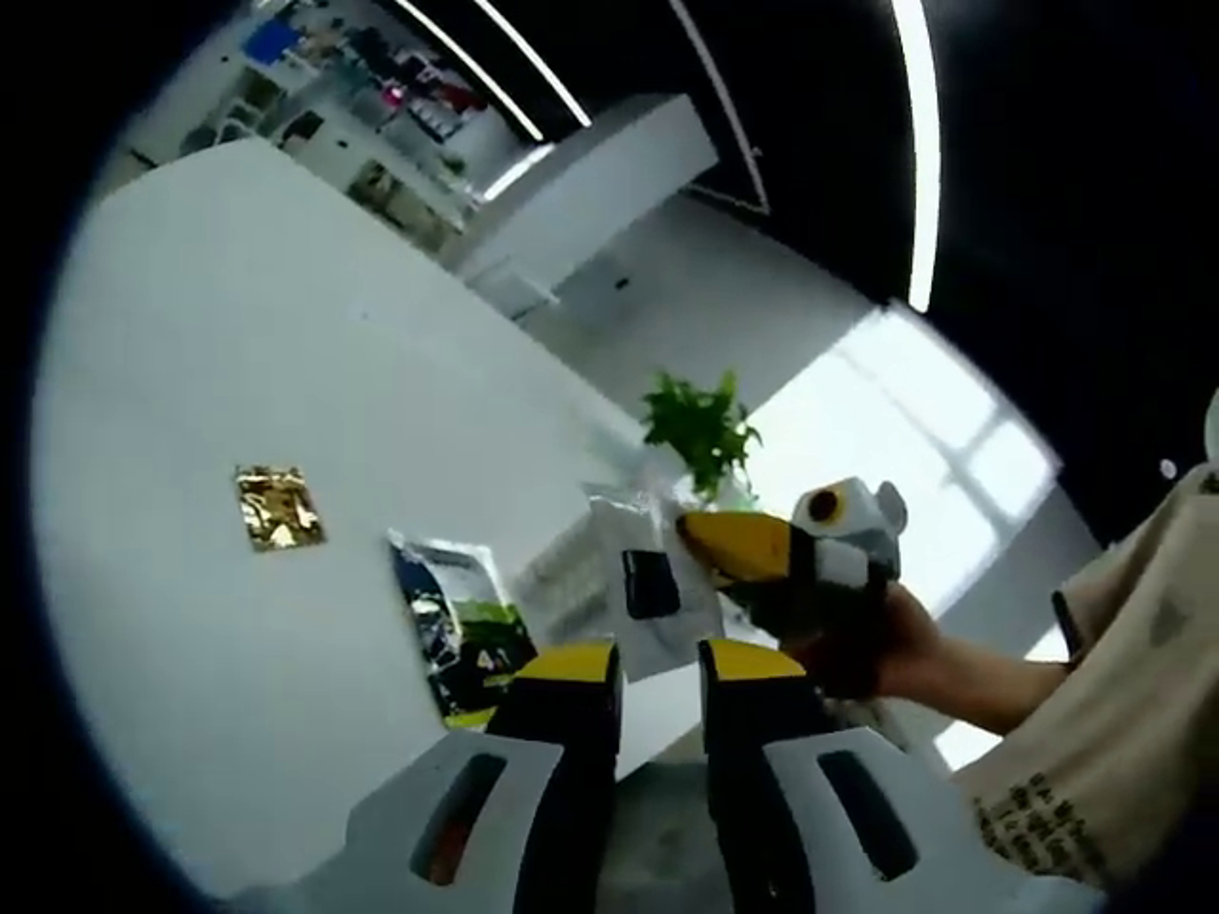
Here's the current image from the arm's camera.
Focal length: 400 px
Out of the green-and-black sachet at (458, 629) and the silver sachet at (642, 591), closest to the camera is the silver sachet.
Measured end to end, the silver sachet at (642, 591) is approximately 6.5cm.
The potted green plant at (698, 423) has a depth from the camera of 107.7cm.
